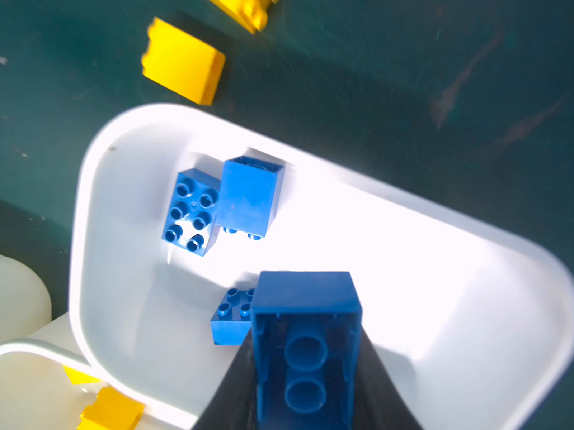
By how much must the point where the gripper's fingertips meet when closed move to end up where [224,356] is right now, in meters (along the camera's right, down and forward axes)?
(-0.047, 0.048, 0.082)

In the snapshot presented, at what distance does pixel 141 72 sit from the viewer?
6.32 inches

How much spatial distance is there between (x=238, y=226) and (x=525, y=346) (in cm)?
16.6

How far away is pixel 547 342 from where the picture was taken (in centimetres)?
11.5

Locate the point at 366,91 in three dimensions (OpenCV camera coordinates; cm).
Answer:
(5.0, -7.2, 14.5)

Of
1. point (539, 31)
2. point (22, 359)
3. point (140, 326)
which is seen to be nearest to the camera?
point (539, 31)

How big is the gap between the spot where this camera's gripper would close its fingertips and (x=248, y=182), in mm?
80

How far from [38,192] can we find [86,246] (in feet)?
0.414

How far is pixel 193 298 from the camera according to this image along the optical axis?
200 mm

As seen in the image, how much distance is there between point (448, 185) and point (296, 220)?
4.13 inches

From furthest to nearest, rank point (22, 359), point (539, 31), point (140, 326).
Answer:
1. point (22, 359)
2. point (140, 326)
3. point (539, 31)

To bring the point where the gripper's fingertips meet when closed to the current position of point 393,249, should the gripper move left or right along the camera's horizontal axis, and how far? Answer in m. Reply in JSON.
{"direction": "right", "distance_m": 0.073}

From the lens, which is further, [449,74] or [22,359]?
[22,359]

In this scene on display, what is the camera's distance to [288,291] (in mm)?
74

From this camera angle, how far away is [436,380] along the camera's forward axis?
0.171m

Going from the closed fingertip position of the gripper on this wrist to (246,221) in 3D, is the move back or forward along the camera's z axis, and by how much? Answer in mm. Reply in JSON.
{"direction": "forward", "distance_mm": 50}

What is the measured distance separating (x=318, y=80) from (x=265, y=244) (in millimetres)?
113

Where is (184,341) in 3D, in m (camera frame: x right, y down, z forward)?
(-0.073, 0.084, 0.182)

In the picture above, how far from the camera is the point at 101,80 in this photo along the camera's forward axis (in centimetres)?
16.6

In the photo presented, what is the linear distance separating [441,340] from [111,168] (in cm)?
23.5

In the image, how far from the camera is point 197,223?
162 millimetres

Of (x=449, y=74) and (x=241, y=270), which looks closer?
(x=449, y=74)

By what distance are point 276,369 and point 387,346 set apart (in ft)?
0.510

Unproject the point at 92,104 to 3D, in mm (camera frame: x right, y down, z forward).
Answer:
(-136, -73, 173)

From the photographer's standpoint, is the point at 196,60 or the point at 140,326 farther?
the point at 140,326

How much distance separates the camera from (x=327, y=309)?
67 millimetres

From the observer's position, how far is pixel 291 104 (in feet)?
0.503
